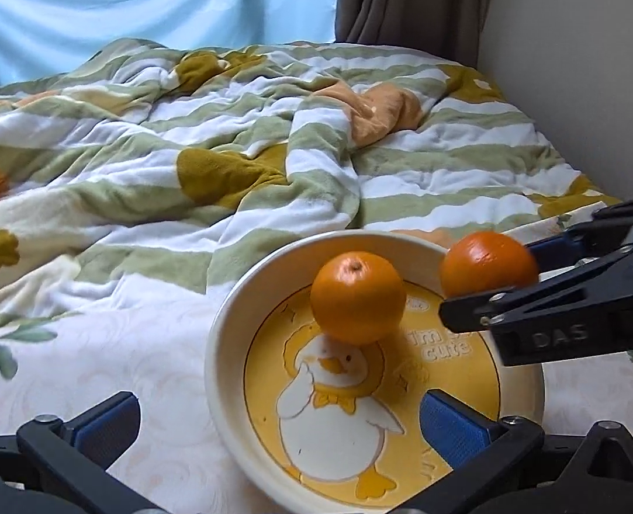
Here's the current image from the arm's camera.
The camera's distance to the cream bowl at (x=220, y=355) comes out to 23.4 cm.
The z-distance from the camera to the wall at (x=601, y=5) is 70.7 cm.
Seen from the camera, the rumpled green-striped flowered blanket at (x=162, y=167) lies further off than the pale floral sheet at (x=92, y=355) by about 36.2 cm.
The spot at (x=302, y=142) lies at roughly 67.5 cm from the camera.
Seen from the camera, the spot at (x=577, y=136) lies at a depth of 91.9 cm.
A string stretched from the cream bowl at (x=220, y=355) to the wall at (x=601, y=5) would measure 106.1 cm.
